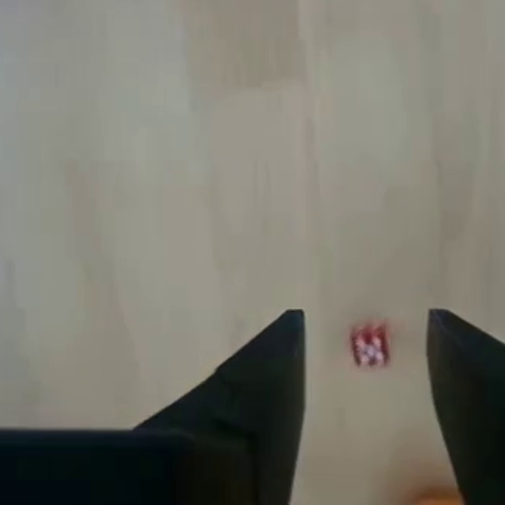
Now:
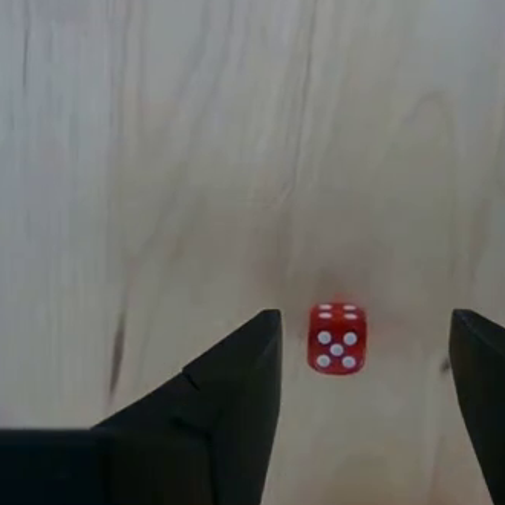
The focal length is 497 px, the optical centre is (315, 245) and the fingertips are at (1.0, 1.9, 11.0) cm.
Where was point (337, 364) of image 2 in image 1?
[372, 362]
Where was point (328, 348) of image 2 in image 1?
[364, 350]
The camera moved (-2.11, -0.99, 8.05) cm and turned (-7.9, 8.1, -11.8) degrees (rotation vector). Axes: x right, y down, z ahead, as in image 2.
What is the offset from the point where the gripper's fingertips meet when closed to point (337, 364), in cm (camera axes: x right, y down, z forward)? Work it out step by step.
In image 1: (372, 362)
Lens distortion: small
Corrected for the turn = (372, 362) rotated by (7.9, -8.1, 11.8) degrees = (284, 293)
Disparity in y = 293 - 364 = -71 px
Pixels from centre = 293 - 245 = 48 px
Depth = (focal length · move down - pixels from centre · move ahead) / disparity = (497 · (-0.99) - 48 · 8.05) / (-71) = (-492.03 - 386.4) / (-71) = -878.43 / (-71) = 12.4 cm
Right of the camera = (x - centre x) · depth / focal length = (337 - 315) · 12.4 / 497 = 0.5 cm
Down from the camera = (y - centre y) · depth / focal length = (364 - 245) · 12.4 / 497 = 3.0 cm
Offset = (right, down, depth) - fingertips = (0.5, 3.0, 12.4) - (1.0, 1.9, 11.0) = (-0.5, 1.1, 1.4) cm
Is that point where the fingertips would close? maybe
